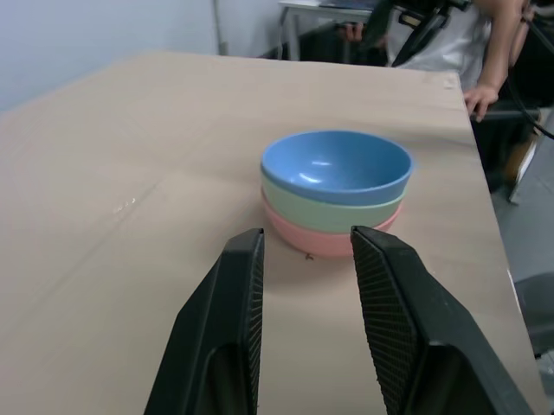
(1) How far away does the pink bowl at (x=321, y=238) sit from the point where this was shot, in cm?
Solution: 28.0 cm.
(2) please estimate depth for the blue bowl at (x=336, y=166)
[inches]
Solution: 14.0 in.
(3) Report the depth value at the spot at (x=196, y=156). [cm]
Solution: 47.2 cm.
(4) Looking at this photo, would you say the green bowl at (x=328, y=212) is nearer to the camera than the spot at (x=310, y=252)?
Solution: Yes.
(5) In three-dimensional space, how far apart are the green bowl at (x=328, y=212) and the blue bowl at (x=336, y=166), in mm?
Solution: 105 mm.
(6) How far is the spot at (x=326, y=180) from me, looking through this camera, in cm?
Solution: 35.3 cm.
